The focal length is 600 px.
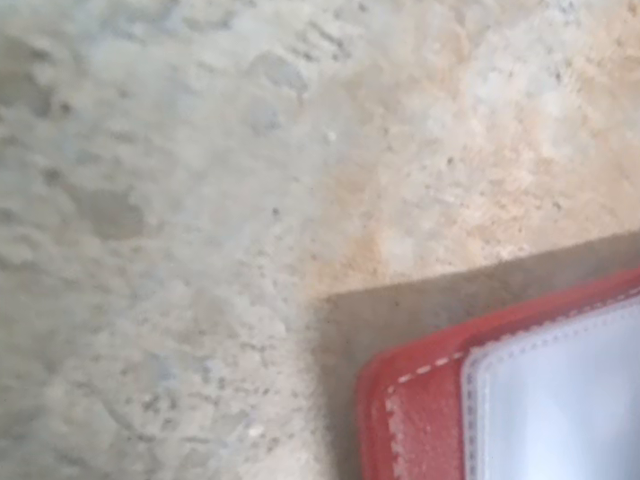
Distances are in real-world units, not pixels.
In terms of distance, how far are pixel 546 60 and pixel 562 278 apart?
0.031 meters

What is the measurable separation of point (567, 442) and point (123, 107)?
0.079m

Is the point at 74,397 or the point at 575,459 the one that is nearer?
the point at 74,397

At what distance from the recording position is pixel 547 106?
0.089 meters

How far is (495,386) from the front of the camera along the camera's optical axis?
8.5 centimetres

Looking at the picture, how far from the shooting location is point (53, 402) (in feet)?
0.204

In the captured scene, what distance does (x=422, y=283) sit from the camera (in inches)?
3.18

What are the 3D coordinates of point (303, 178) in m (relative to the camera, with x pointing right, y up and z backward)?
(-0.001, 0.006, -0.073)

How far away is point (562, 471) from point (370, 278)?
49mm

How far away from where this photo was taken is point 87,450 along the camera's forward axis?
64mm

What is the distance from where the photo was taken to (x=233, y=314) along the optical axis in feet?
0.228

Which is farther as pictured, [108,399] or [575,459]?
[575,459]

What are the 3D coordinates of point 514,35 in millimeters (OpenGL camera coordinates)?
(28, 26, -86)

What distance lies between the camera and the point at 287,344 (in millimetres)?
72

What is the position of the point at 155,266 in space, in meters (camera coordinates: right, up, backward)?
(-0.016, -0.003, -0.066)

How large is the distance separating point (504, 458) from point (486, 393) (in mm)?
12

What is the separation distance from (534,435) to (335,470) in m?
0.035

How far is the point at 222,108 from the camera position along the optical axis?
69mm

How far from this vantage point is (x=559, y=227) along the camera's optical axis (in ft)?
0.301

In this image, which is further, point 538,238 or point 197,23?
point 538,238

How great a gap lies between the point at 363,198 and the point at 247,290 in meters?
0.018
